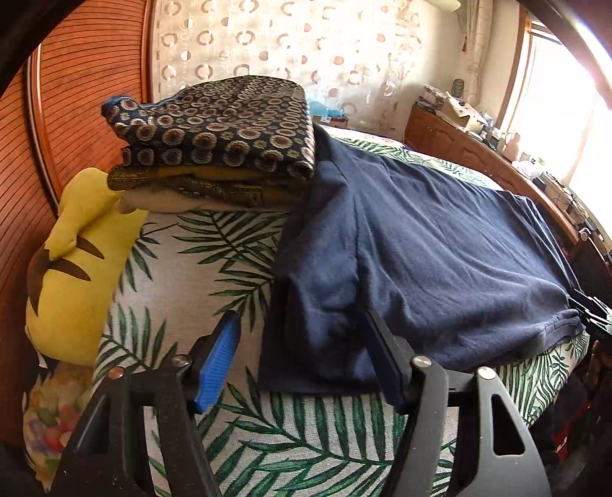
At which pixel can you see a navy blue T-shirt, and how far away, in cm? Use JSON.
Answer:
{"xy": [440, 249], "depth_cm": 18.4}

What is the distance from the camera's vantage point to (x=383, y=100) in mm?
1674

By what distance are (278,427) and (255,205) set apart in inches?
6.62

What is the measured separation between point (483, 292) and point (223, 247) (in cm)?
22.1

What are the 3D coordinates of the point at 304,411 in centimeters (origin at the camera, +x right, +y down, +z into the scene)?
(0.2, 8.4, 11.1)

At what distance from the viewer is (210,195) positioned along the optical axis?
7.22 inches

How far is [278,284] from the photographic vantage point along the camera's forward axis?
4.95 inches

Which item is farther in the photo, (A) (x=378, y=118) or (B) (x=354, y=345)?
(A) (x=378, y=118)

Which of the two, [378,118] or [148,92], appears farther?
[378,118]

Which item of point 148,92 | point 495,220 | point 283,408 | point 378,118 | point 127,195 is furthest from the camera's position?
point 378,118

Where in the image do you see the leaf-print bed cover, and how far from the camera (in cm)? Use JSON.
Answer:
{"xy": [191, 268], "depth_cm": 16.2}

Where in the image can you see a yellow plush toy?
(77,268)

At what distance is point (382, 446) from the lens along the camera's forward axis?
97 millimetres

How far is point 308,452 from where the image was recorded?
94mm

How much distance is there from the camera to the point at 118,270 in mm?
291

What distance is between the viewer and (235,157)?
155 mm

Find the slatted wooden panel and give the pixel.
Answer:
[77,96]

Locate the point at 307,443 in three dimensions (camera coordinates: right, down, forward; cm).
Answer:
(0.4, 9.8, 9.7)

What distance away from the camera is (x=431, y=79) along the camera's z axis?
1.481m

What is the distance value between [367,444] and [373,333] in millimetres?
72

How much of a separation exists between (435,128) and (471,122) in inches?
14.32
